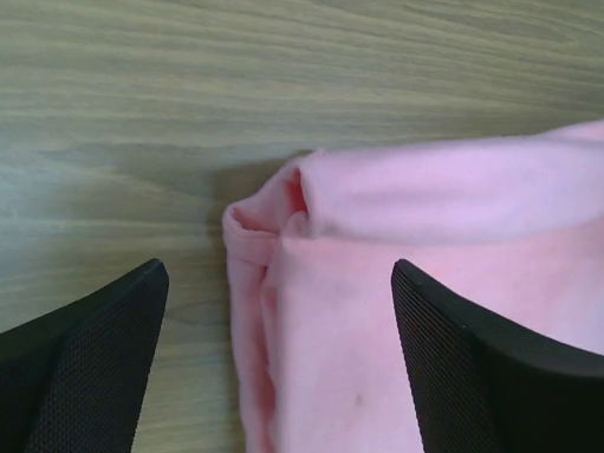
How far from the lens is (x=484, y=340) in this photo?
8.4cm

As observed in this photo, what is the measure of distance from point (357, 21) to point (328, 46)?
24 millimetres

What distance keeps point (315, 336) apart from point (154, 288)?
4.25 inches

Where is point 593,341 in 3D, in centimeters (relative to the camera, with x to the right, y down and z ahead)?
(19.1, 7.5, 30.5)

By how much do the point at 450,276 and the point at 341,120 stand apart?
10.7cm

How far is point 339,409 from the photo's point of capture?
0.229 meters

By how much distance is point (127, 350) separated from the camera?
4.51 inches

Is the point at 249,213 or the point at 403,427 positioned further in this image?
the point at 403,427

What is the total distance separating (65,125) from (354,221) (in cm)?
13.5

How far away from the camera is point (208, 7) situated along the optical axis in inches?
8.59

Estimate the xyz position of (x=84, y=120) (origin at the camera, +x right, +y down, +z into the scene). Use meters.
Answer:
(-0.096, -0.047, 0.201)

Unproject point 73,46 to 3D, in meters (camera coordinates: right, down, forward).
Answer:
(-0.100, -0.079, 0.198)

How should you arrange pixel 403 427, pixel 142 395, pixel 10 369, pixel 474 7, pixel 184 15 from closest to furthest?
pixel 10 369, pixel 142 395, pixel 184 15, pixel 403 427, pixel 474 7

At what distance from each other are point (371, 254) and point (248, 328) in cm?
7.1

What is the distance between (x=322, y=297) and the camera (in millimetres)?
225

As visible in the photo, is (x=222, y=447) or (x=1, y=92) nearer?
(x=1, y=92)

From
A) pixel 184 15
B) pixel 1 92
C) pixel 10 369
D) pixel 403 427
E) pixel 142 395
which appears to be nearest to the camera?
pixel 10 369

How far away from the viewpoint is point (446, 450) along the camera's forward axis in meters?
0.099

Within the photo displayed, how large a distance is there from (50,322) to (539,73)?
315 millimetres

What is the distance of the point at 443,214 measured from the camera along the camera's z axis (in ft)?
0.780

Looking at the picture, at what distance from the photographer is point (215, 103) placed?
0.728ft

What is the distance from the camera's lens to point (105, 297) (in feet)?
0.359

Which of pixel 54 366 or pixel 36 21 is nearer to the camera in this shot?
pixel 54 366
